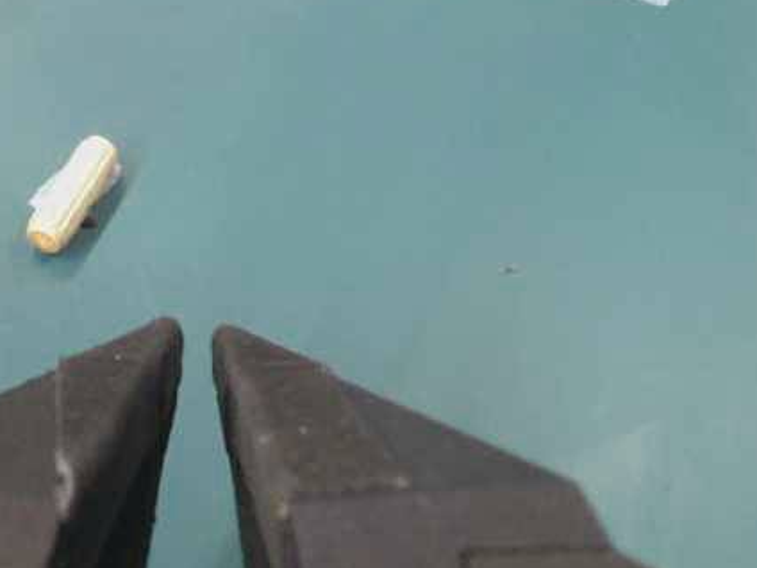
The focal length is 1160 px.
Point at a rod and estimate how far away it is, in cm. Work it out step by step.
Pixel: (70, 192)
Opposite edges: (50, 178), (91, 209)
Size in pixels = √((91 - 50)² + (209 - 178)²) = 51 px
True size ≈ 1.0 cm
Depth = focal length · true size / size in pixels = 1160 · 1.0 / 51 = 22.7 cm
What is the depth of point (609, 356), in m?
0.230
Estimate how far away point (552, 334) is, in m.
0.231
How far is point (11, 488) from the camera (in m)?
0.091
